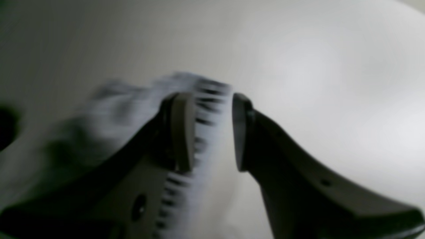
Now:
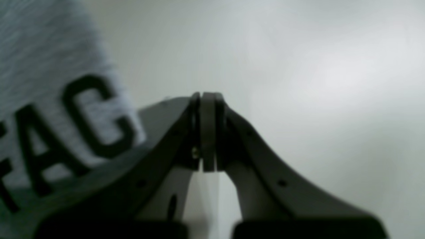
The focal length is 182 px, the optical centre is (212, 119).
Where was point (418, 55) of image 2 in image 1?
[360, 105]
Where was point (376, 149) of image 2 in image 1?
[347, 151]
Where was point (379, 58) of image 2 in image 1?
[337, 107]
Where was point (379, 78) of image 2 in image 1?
[340, 116]
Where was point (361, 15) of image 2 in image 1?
[323, 90]
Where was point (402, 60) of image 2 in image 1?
[351, 108]
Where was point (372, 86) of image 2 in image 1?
[336, 120]
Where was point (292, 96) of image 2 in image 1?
[295, 124]
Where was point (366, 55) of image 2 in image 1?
[330, 106]
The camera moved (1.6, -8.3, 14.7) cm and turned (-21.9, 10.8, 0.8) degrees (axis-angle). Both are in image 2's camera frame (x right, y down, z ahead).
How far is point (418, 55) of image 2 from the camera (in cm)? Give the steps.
In image 1: (360, 105)
Lens distortion: too large to triangulate
Depth by eye ≈ 13.0 cm
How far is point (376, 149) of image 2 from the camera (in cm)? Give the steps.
In image 1: (347, 151)
Lens distortion: small
Corrected for the turn = (347, 151) rotated by (21.9, -10.8, -0.8) degrees = (300, 79)
Parallax in x = 300 − 376 = -76 px
Pixels from centre = 300 − 212 = 88 px
Depth = (focal length × move right − pixels from centre × move ahead) ÷ parallax = (182 × 1.6 − 88 × 14.7) ÷ (-76) = (291.2 − 1293.6) ÷ (-76) = -1002.4 ÷ (-76) = 13.2 cm
